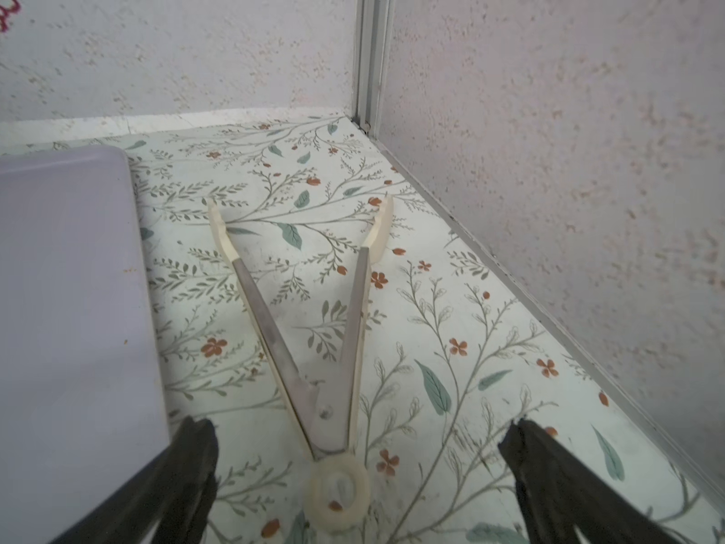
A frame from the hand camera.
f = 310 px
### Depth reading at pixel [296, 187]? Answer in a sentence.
The depth is 33.1cm.

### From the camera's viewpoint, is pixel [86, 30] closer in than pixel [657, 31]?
No.

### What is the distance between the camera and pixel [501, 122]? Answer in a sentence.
The camera is 30.6cm from pixel [501, 122].

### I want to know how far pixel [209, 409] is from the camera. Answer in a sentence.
Pixel [209, 409] sits about 17.8cm away.

